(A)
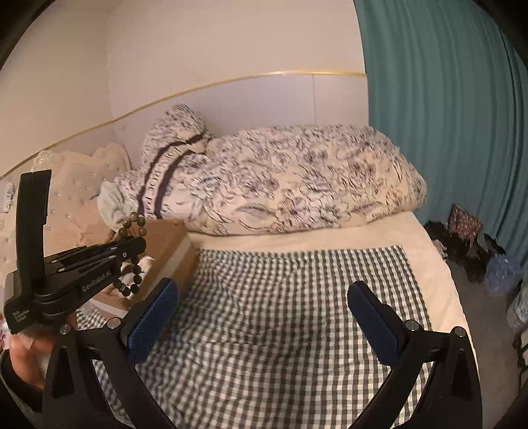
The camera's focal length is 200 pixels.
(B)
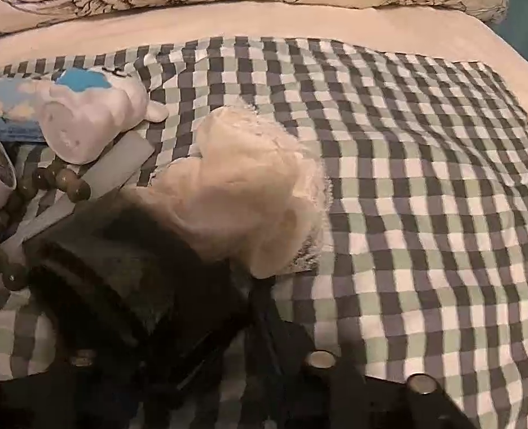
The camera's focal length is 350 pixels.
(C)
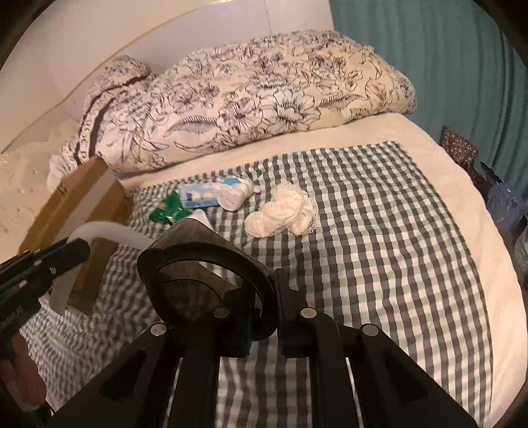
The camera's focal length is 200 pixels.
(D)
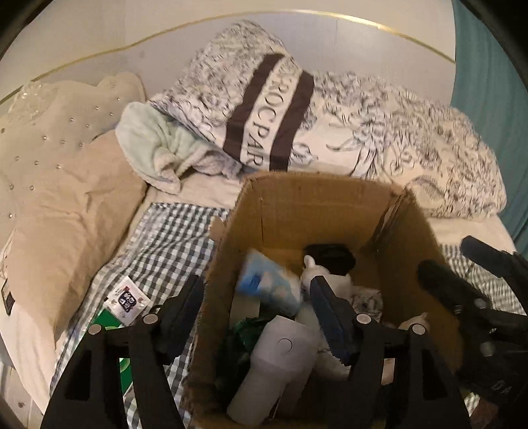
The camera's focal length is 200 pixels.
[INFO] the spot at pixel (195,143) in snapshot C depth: 0.430 m
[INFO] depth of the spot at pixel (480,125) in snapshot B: 0.205 m
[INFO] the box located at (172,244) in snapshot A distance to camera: 0.432 m
